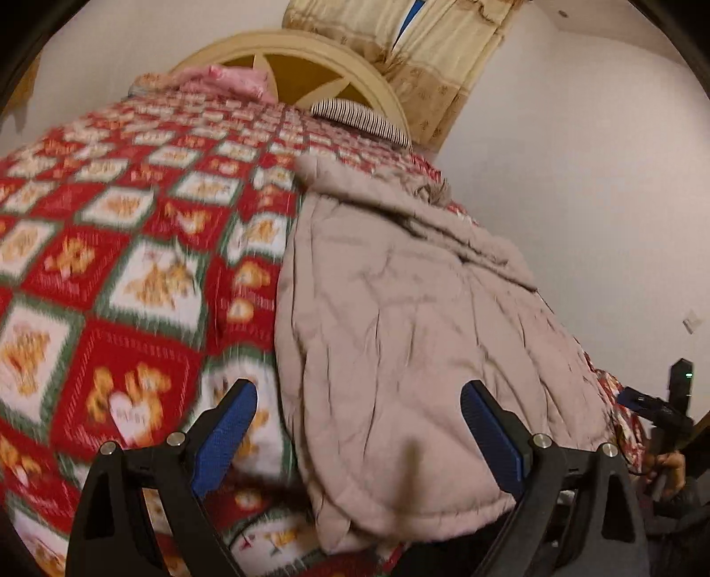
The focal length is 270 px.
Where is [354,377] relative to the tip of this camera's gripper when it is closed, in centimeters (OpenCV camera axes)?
(-0.1, 1.1, 2.7)

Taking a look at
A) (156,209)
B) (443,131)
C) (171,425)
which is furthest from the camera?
(443,131)

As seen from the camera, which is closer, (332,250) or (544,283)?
(332,250)

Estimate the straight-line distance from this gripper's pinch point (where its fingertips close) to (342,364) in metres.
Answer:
0.033

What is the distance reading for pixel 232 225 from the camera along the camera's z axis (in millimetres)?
254

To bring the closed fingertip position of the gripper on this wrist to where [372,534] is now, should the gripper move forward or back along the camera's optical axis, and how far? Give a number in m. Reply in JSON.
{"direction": "back", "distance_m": 0.027}

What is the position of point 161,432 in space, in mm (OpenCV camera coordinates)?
(-107, 71, 106)

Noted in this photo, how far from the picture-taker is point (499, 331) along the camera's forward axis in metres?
0.250

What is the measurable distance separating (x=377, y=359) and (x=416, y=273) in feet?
0.402

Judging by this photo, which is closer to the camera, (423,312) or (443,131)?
(423,312)

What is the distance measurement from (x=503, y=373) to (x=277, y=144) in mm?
629

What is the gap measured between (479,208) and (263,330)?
197.9cm

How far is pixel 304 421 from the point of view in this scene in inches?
5.13

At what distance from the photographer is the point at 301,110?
1.236 meters

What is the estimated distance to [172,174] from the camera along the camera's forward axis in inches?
10.53

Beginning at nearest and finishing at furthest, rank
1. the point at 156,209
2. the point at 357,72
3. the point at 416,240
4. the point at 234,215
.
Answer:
the point at 156,209, the point at 234,215, the point at 416,240, the point at 357,72

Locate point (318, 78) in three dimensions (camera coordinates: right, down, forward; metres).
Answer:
(-0.236, -1.394, 1.235)

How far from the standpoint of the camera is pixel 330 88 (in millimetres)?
1302

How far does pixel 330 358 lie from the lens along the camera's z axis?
0.532 ft

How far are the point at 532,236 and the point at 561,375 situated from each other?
4.916ft

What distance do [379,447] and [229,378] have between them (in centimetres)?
9.7

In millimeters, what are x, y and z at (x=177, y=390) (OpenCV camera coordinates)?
(-108, 54, 131)

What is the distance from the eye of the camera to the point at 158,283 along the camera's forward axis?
162 millimetres

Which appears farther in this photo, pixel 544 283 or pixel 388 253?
pixel 544 283

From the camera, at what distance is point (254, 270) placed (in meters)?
0.214

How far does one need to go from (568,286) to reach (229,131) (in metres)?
1.638

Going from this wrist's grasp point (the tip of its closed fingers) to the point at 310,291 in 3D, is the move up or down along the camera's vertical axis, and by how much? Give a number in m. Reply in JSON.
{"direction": "up", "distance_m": 0.043}
